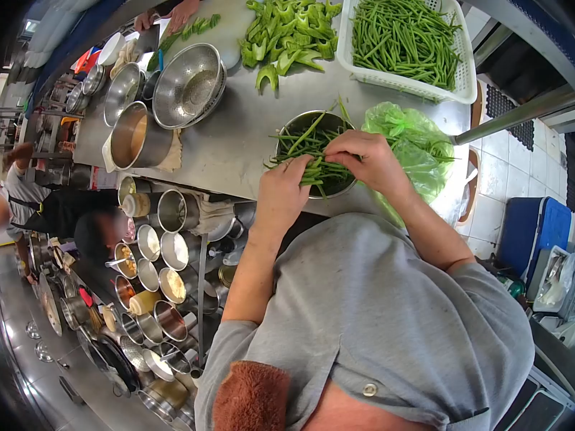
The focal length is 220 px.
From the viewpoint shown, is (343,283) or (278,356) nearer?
(278,356)

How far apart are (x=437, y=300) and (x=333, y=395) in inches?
5.36

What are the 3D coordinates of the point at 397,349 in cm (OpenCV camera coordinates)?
(9.1, 11.3, 14.3)

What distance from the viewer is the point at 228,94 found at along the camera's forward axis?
0.50 metres

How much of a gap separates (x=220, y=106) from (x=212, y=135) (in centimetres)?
8.0

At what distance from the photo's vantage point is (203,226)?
1.958 feet

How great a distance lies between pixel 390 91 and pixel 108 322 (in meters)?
1.45

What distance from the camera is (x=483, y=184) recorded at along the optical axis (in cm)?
103.8

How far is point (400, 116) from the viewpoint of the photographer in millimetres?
380

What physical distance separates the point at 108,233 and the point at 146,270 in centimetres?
25.4

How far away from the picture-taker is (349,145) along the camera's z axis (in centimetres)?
27.4

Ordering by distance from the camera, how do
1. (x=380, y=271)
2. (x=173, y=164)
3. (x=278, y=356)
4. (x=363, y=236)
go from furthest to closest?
(x=173, y=164) > (x=363, y=236) > (x=380, y=271) > (x=278, y=356)

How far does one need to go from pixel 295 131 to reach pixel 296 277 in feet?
0.94

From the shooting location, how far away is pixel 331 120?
1.406 ft

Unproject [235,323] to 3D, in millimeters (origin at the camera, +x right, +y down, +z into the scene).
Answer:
(-89, 184, 337)

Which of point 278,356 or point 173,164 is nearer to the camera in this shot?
point 278,356

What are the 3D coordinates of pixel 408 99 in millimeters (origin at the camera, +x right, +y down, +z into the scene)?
(275, -268, 400)

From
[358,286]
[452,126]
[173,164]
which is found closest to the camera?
[358,286]

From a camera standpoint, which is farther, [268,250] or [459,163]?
[459,163]

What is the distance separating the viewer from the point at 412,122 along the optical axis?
1.207ft

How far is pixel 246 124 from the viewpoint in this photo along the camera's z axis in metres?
0.50

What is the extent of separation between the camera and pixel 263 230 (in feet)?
1.06

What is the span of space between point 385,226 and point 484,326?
28.1cm
